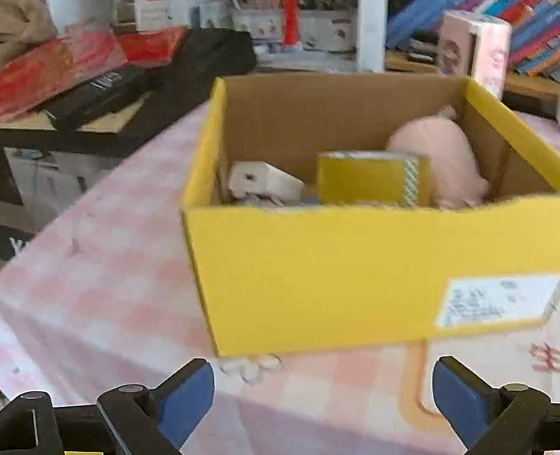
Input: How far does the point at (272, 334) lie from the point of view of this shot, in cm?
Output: 26.7
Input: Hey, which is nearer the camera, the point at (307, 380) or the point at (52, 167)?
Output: point at (307, 380)
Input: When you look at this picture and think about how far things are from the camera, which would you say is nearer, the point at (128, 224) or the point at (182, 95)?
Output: point at (128, 224)
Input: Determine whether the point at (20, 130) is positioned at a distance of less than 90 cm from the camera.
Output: Yes.
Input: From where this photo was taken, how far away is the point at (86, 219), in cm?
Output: 42.2
